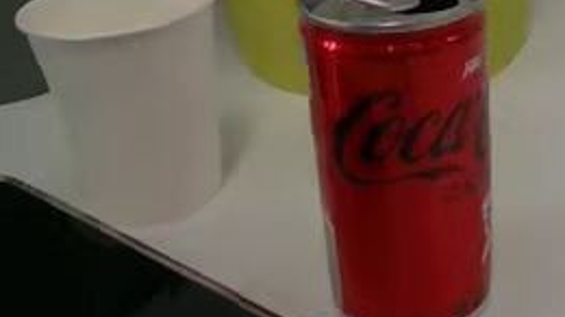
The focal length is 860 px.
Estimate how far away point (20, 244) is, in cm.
25.4
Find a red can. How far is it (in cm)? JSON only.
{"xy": [400, 83], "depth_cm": 21.9}
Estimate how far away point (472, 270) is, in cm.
26.0
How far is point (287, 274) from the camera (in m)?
0.300
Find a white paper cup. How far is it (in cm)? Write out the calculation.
Pixel: (131, 79)
Edge pixels: (55, 101), (216, 96)
Size in the image = sqrt((216 - 55)^2 + (101 - 96)^2) = 161 px
Physical size: about 5.8 cm
Depth = focal length * physical size / size in the image = 860 * 5.8 / 161 = 31.0 cm
